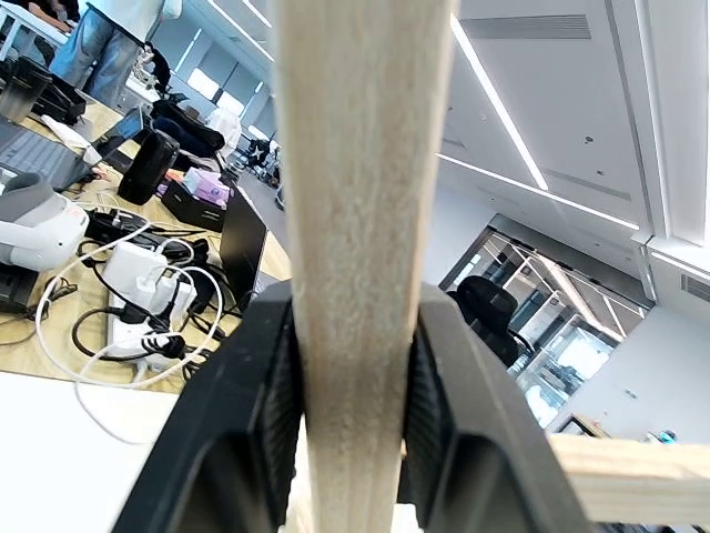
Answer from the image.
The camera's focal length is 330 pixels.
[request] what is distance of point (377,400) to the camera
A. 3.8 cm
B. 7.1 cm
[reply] B
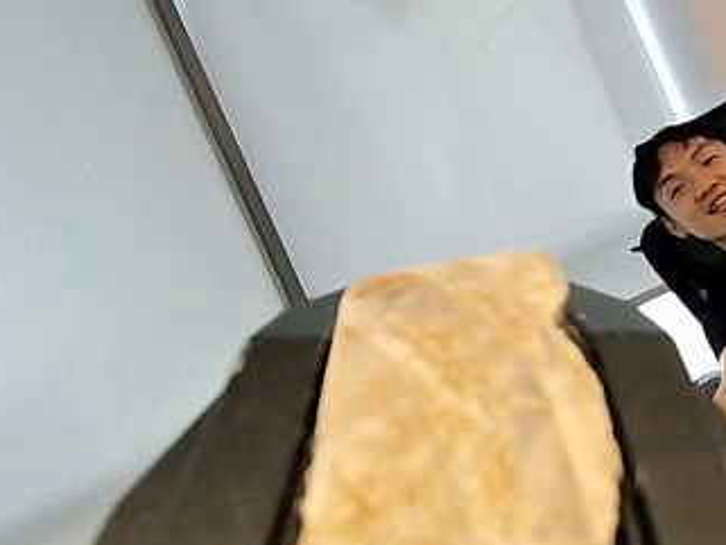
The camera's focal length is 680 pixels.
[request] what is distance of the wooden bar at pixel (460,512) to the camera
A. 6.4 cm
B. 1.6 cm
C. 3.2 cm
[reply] A
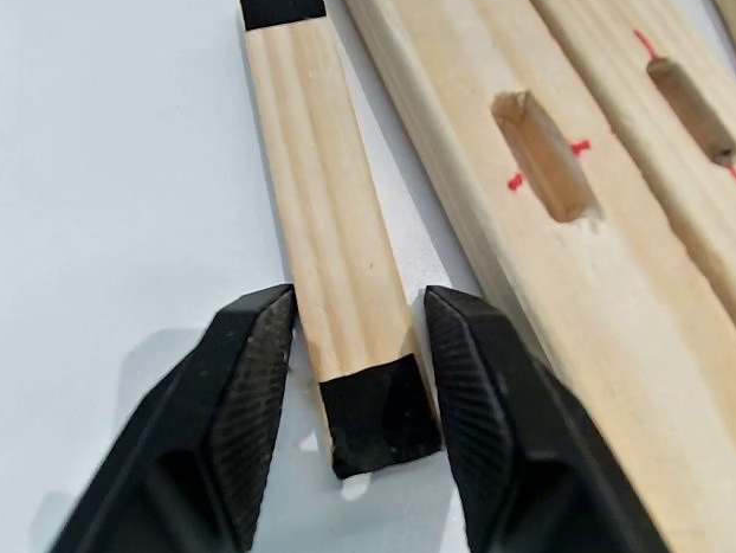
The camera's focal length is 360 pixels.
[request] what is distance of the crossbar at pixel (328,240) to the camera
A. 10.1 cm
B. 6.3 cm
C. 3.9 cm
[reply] A
